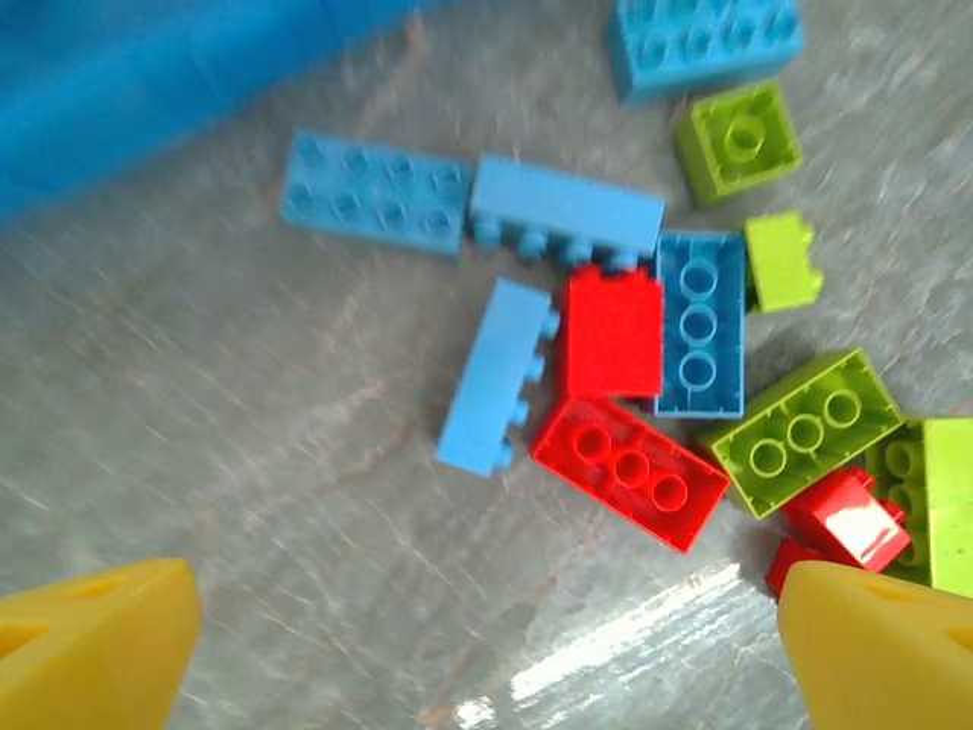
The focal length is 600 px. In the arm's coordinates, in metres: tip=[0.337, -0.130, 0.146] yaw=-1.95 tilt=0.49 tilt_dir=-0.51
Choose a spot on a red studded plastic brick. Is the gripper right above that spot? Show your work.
Red studded plastic brick: at (593, 441)
Spot straight below the gripper: (465, 470)
Error right in the picture ~ 0.045 m
Error up in the picture ~ 0.011 m
Picture right, in the arm's axes = (cos(yaw), sin(yaw)) = (cos(-1.95), sin(-1.95)) = (-0.370, -0.929)
Picture up, in the arm's axes = (-sin(yaw), cos(yaw)) = (0.929, -0.370)
Move = error right * picture right + error up * picture up = 0.045 * (-0.370, -0.929) + 0.011 * (0.929, -0.370) = (-0.006, -0.046) m
Target = tip + move = (0.337, -0.130) + (-0.006, -0.046) = (0.331, -0.176) m
Length of the move = sqrt((-0.006)**2 + (-0.046)**2) = 0.046 m
Lined up (within 0.02 m)? 0.046 >= 0.02, so no
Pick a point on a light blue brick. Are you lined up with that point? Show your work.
Light blue brick: at (488, 406)
Spot straight below the gripper: (465, 470)
Error right in the picture ~ 0.007 m
Error up in the picture ~ 0.025 m
Picture right, in the arm's axes = (cos(yaw), sin(yaw)) = (cos(-1.95), sin(-1.95)) = (-0.370, -0.929)
Picture up, in the arm's axes = (-sin(yaw), cos(yaw)) = (0.929, -0.370)
Move = error right * picture right + error up * picture up = 0.007 * (-0.370, -0.929) + 0.025 * (0.929, -0.370) = (0.021, -0.016) m
Target = tip + move = (0.337, -0.130) + (0.021, -0.016) = (0.358, -0.146) m
Length of the move = sqrt(0.021**2 + (-0.016)**2) = 0.026 m
Lined up (within 0.02 m)? 0.026 >= 0.02, so no
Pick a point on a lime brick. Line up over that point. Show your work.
Lime brick: at (738, 143)
Spot straight below the gripper: (465, 470)
Error right in the picture ~ 0.100 m
Error up in the picture ~ 0.119 m
Picture right, in the arm's axes = (cos(yaw), sin(yaw)) = (cos(-1.95), sin(-1.95)) = (-0.370, -0.929)
Picture up, in the arm's axes = (-sin(yaw), cos(yaw)) = (0.929, -0.370)
Move = error right * picture right + error up * picture up = 0.100 * (-0.370, -0.929) + 0.119 * (0.929, -0.370) = (0.074, -0.137) m
Target = tip + move = (0.337, -0.130) + (0.074, -0.137) = (0.411, -0.267) m
Length of the move = sqrt(0.074**2 + (-0.137)**2) = 0.156 m
Lined up before the move (within 0.02 m)? 0.156 >= 0.02, so no
